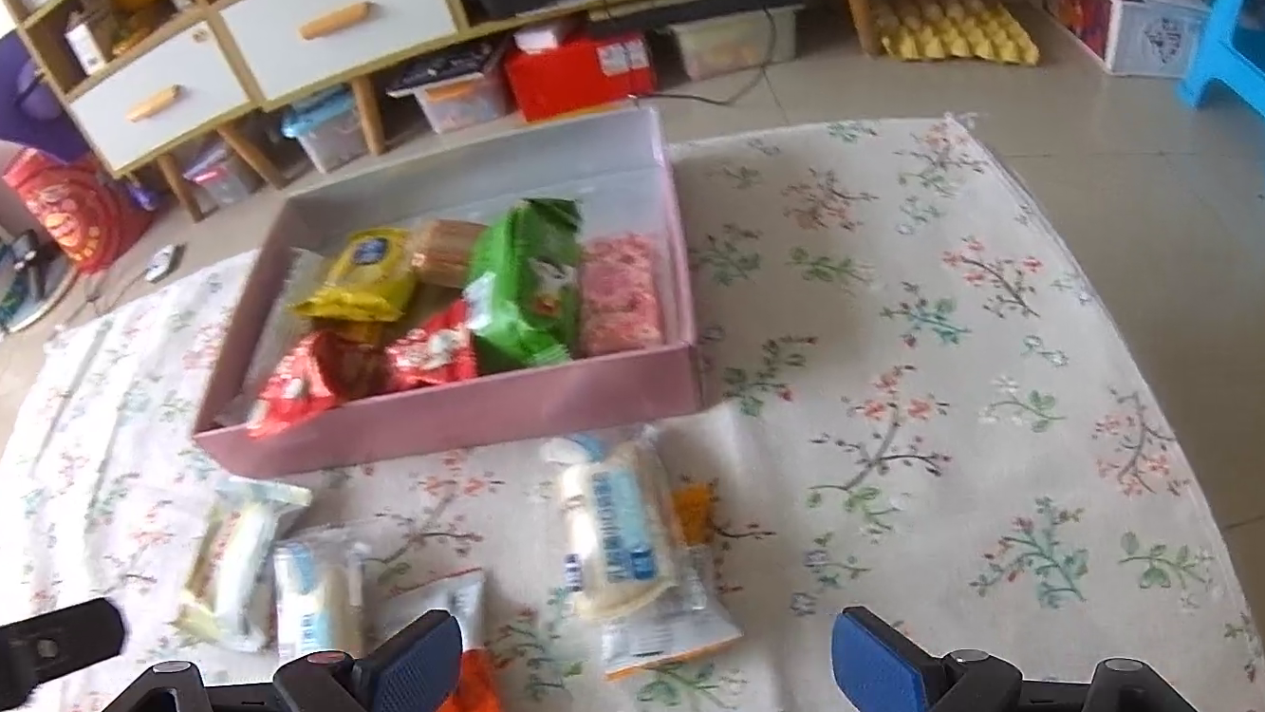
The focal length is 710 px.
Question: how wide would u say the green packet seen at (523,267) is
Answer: around 5.1 cm

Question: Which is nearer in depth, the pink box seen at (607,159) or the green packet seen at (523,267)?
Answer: the green packet

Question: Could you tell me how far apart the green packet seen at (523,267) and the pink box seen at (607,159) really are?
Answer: around 14.0 cm

